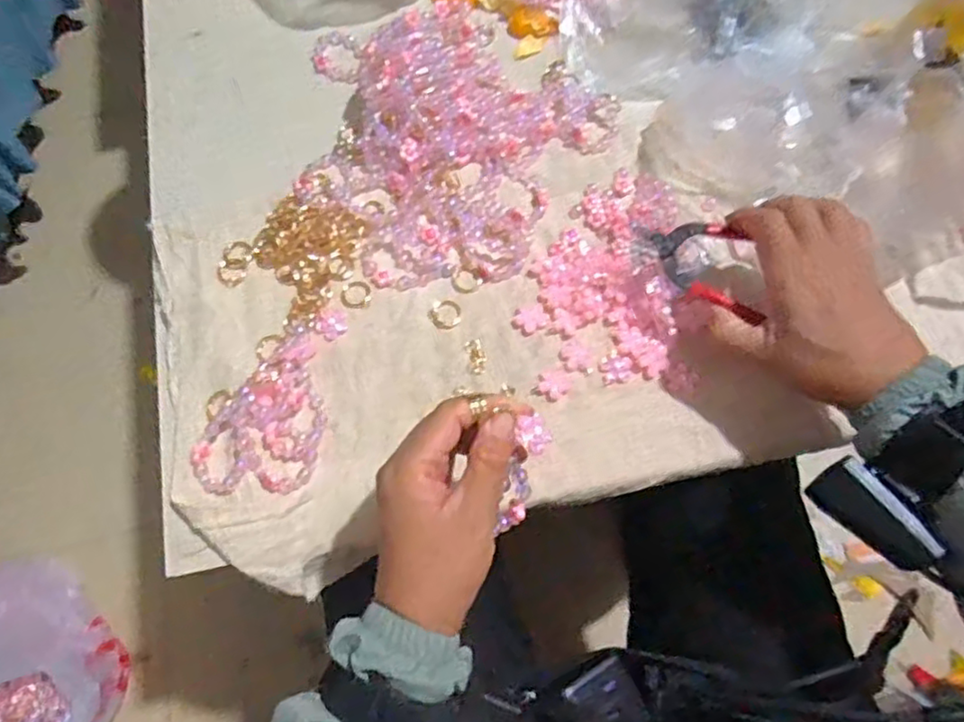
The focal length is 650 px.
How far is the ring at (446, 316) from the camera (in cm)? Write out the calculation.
Edge pixels: (427, 314), (461, 314)
True size ≈ 2.6 cm
Size in pixels = 461 − 427 = 34 px
Distance from the camera = focal length × true size ÷ size in pixels = 650 × 2.6 ÷ 34 = 49.7 cm
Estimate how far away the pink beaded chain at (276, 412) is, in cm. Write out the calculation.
Edge pixels: (324, 308), (277, 494)
True size ≈ 13.4 cm
Size in pixels = √((324 − 277)² + (494 − 308)²) = 192 px
Distance from the camera = focal length × true size ÷ size in pixels = 650 × 13.4 ÷ 192 = 45.4 cm
